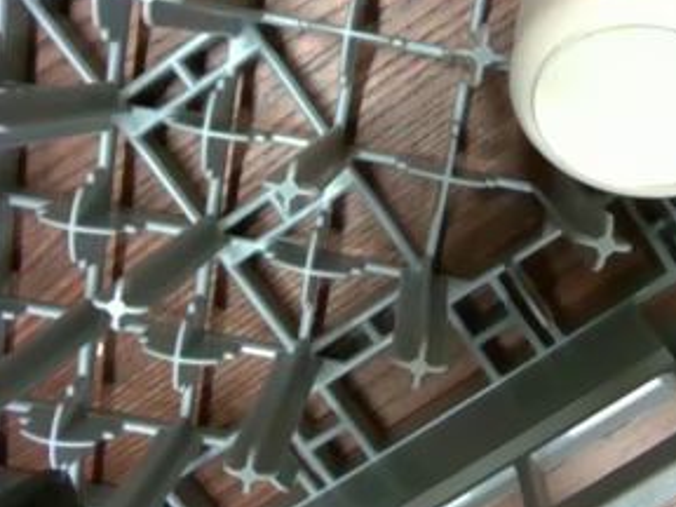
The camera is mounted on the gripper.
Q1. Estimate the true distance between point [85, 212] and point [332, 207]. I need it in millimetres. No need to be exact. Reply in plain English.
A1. roughly 77 millimetres

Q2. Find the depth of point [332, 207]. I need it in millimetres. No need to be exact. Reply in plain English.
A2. Around 259 millimetres.

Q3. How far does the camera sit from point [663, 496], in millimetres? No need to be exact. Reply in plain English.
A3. Around 177 millimetres.

